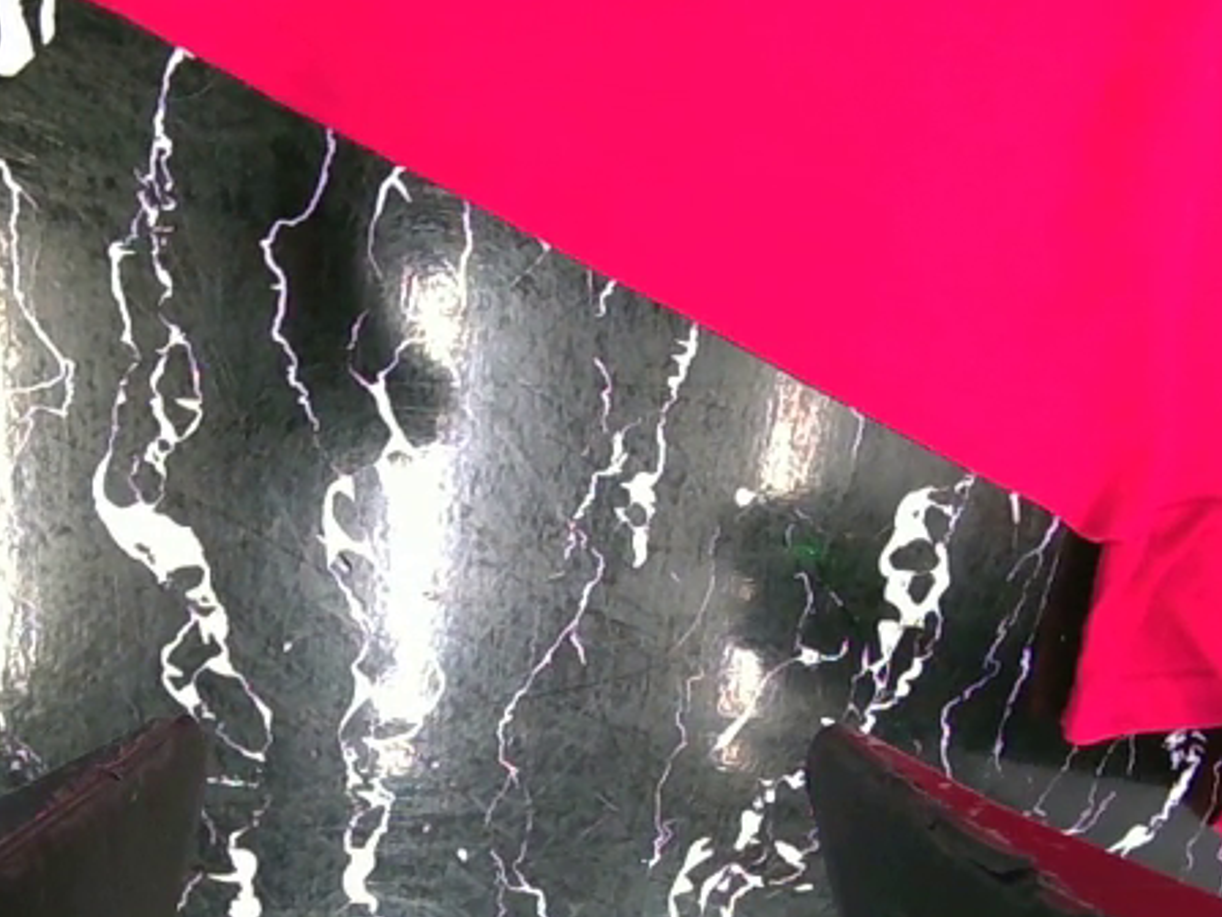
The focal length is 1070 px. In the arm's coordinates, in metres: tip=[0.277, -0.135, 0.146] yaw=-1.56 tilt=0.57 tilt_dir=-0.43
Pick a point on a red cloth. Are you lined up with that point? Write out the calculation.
Red cloth: at (1051, 206)
Spot straight below the gripper: (370, 509)
Gap right in the image ≈ 0.183 m
Gap up in the image ≈ 0.077 m
Image right, in the arm's axes = (cos(yaw), sin(yaw)) = (cos(-1.56), sin(-1.56)) = (0.011, -1.000)
Image up, in the arm's axes = (-sin(yaw), cos(yaw)) = (1.000, 0.011)
Move = gap right × image right + gap up × image up = 0.183 × (0.011, -1.000) + 0.077 × (1.000, 0.011) = (0.079, -0.182) m
Goal = tip + move = (0.277, -0.135) + (0.079, -0.182) = (0.356, -0.317) m
Distance to move = √(0.079² + (-0.182)²) = 0.198 m
Lined up (within 0.02 m)? 0.198 ≥ 0.02, so no
